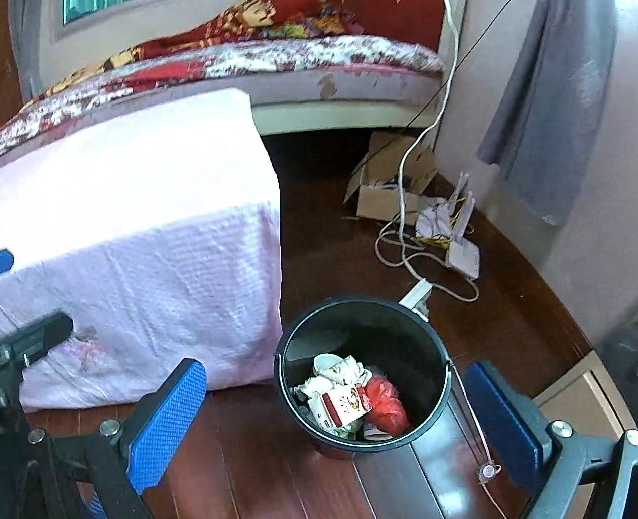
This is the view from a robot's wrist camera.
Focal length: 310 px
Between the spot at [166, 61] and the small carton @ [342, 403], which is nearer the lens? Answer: small carton @ [342, 403]
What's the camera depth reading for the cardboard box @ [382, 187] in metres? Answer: 1.013
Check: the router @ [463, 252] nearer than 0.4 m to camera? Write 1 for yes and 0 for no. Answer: 0
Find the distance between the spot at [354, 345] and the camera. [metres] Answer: 0.555
